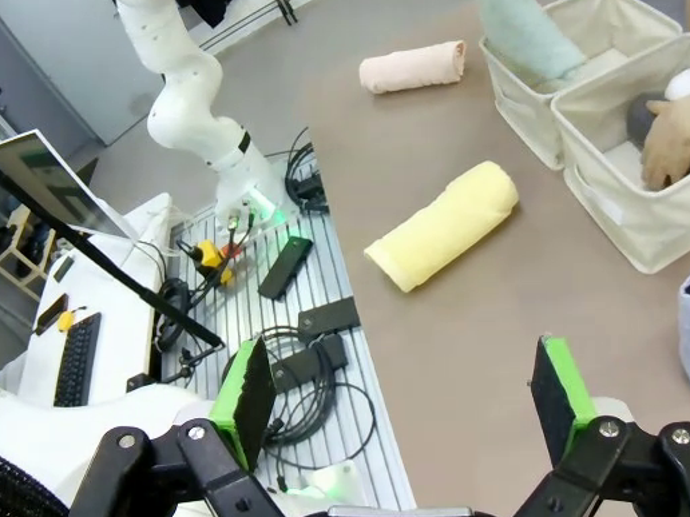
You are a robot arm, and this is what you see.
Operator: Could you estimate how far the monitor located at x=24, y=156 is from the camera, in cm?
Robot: 92.7 cm, roughly.
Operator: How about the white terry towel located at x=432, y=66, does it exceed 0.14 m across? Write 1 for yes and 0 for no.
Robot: 0
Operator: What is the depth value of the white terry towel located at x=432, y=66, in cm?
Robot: Around 92.8 cm.
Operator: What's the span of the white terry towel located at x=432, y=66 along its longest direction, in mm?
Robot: 224 mm end to end.
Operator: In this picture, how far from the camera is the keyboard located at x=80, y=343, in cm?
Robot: I'd estimate 98.2 cm.
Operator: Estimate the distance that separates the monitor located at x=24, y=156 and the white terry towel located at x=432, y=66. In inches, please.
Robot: Looks like 38.5 in.
